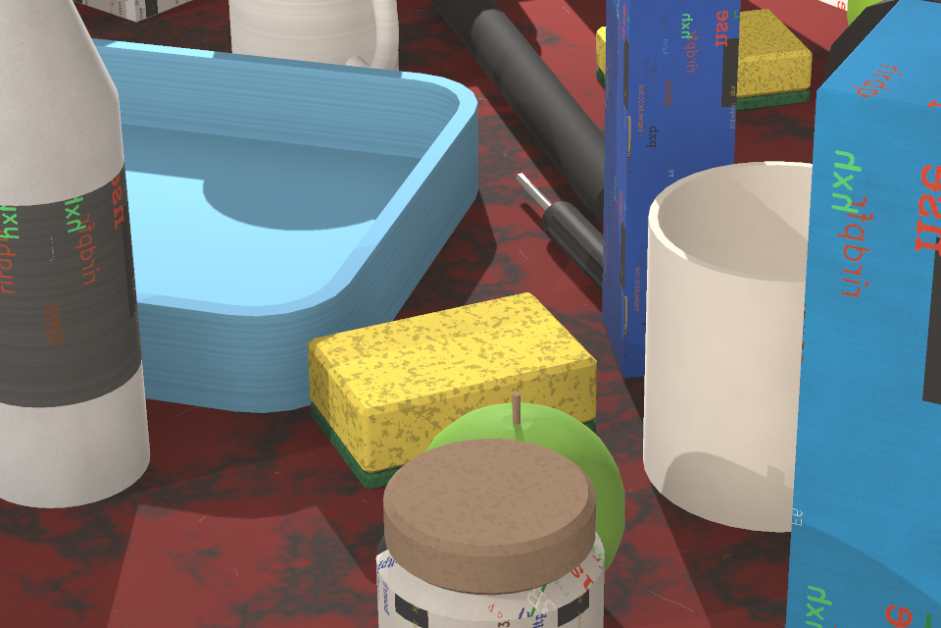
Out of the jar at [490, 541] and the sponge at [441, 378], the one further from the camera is the sponge.
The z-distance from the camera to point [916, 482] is 67.2cm.
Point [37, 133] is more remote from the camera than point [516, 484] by 13.7cm.
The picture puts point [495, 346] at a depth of 87.5cm.
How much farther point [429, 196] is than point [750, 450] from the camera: 17.4cm.
